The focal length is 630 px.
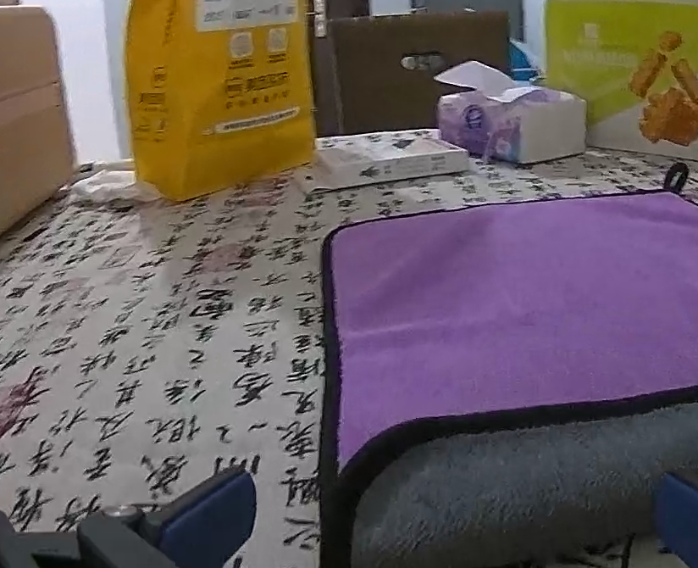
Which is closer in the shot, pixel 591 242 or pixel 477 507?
pixel 477 507

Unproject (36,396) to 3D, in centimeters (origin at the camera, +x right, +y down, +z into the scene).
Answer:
(-16.1, 5.4, 29.1)

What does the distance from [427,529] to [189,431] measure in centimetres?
12.6

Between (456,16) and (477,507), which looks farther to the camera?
(456,16)

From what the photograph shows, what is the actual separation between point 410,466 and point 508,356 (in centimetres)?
10.6

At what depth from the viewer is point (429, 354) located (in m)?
0.278

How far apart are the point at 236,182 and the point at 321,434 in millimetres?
440

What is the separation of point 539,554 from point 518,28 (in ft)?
10.683

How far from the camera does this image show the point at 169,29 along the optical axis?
56.7 centimetres

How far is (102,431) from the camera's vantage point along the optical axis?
0.843 feet

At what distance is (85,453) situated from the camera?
0.800 ft

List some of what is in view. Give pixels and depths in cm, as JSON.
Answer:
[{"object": "yellow bag", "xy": [219, 33], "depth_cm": 55.1}, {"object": "purple towel", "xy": [545, 296], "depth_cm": 32.1}, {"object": "yellow-green box", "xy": [639, 67], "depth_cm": 59.3}, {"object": "tablecloth-covered table", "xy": [80, 347], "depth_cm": 33.6}]

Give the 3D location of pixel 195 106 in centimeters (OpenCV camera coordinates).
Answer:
(-14.9, -16.7, 57.3)

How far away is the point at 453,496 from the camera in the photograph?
6.66 inches

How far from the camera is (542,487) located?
0.553 feet

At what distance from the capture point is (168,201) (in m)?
0.618

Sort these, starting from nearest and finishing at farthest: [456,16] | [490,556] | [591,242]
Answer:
[490,556]
[591,242]
[456,16]

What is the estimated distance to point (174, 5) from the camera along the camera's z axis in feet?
1.833
